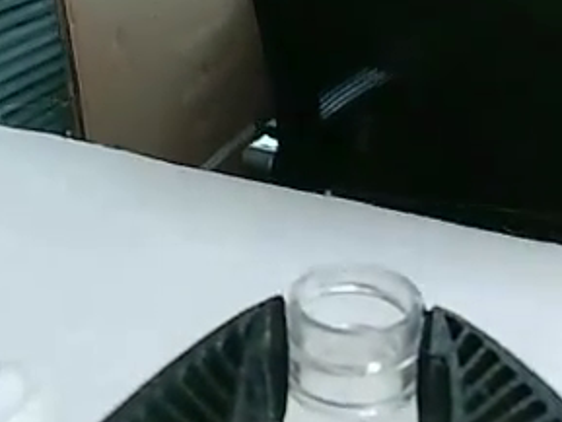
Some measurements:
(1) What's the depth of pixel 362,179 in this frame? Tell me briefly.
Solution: 604 millimeters or so.
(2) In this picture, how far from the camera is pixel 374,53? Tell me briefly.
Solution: Around 547 millimeters.
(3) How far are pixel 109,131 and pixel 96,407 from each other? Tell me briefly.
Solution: That's roughly 900 millimeters.
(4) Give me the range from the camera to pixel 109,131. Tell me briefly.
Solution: Maybe 1211 millimeters.
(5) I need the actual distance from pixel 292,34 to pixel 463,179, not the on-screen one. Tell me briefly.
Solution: Roughly 146 millimeters.
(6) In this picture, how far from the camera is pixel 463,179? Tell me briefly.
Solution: Around 572 millimeters.
